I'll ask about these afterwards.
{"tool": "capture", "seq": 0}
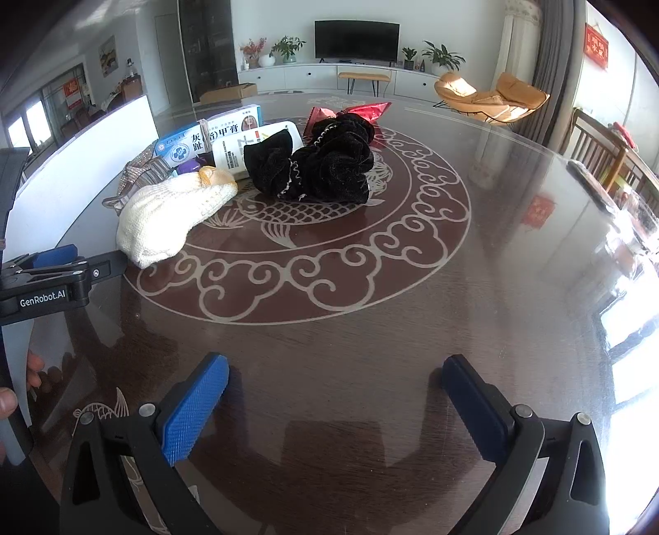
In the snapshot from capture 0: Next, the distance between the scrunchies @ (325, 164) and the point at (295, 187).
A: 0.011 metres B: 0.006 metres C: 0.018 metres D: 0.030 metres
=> D
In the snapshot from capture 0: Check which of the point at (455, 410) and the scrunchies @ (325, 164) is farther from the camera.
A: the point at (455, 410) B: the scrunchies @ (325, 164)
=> B
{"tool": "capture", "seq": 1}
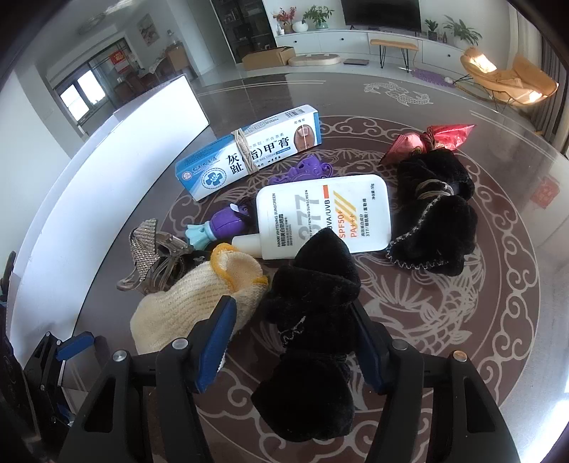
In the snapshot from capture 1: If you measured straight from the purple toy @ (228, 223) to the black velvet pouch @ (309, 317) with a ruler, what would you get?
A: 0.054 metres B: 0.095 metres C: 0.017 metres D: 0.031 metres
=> B
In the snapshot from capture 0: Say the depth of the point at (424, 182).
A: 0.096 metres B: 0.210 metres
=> B
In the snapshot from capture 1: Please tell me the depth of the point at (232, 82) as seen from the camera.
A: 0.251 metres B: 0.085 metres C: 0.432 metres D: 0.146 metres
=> C
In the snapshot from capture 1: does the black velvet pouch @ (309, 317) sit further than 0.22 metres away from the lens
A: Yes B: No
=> B
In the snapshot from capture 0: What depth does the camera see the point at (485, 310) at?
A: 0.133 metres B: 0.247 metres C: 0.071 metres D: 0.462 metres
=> A
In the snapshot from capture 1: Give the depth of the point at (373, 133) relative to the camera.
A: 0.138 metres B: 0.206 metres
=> B
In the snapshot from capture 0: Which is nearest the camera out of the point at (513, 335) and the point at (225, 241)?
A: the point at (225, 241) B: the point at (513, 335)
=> B
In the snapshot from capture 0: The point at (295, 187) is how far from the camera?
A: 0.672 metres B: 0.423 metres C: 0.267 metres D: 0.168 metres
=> D
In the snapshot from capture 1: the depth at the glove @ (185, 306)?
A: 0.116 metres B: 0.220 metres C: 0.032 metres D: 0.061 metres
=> A
